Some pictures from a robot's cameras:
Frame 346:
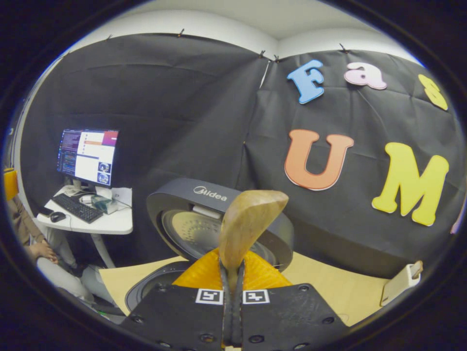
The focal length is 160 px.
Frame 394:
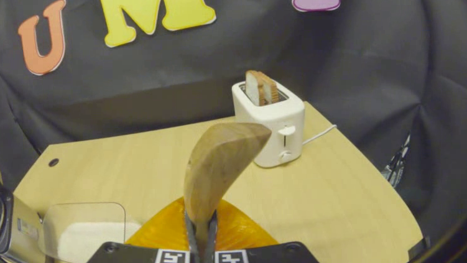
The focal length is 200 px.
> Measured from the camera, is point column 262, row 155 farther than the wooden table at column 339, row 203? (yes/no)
Yes
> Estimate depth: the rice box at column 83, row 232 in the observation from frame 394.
286mm
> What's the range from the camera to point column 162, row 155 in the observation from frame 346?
1028mm
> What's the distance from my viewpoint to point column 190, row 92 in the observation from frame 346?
913mm
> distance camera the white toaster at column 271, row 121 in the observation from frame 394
372mm
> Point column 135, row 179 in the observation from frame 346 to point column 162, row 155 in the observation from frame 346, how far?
286mm
